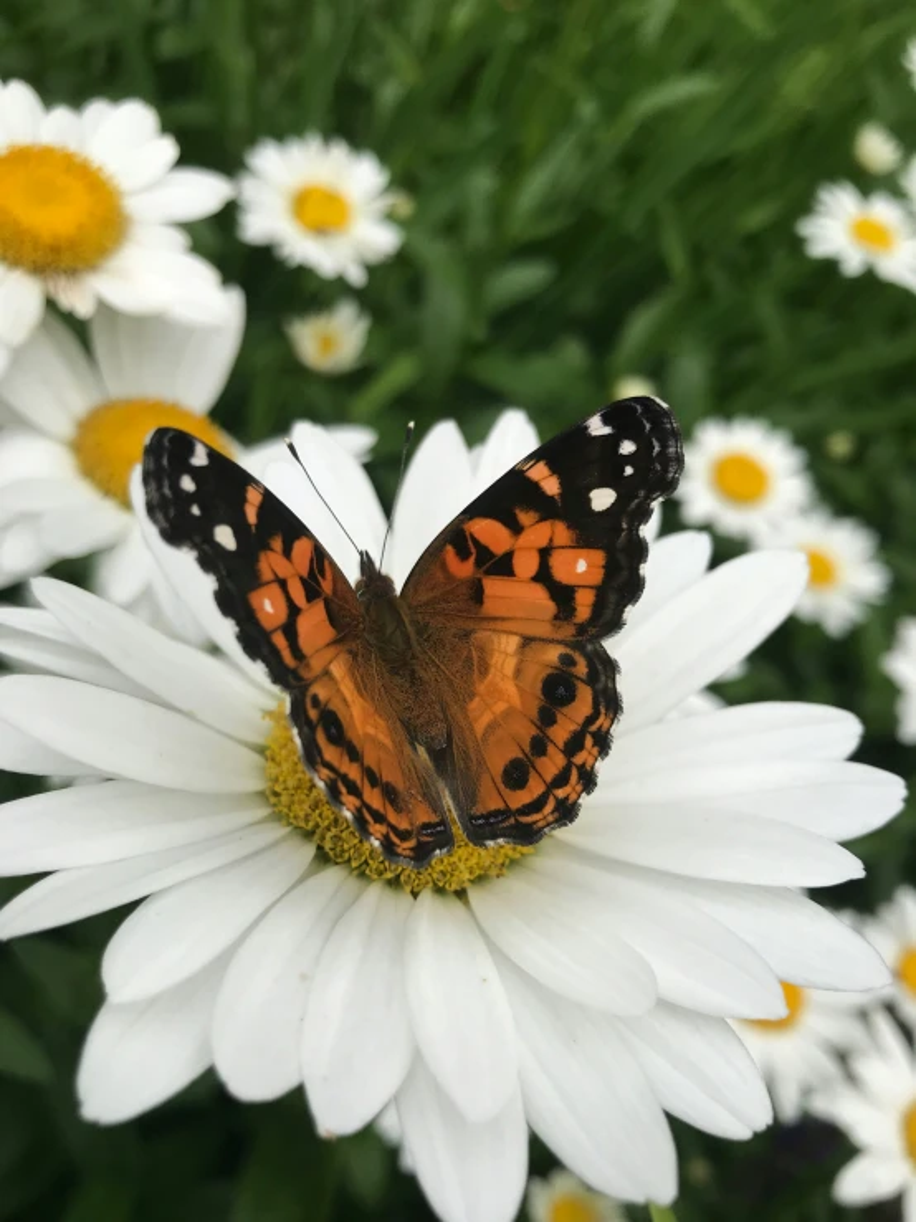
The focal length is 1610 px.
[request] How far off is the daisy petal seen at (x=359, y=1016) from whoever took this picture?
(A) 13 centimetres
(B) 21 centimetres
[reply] (A) 13 centimetres
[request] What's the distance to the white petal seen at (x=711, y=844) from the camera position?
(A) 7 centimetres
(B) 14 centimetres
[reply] (B) 14 centimetres
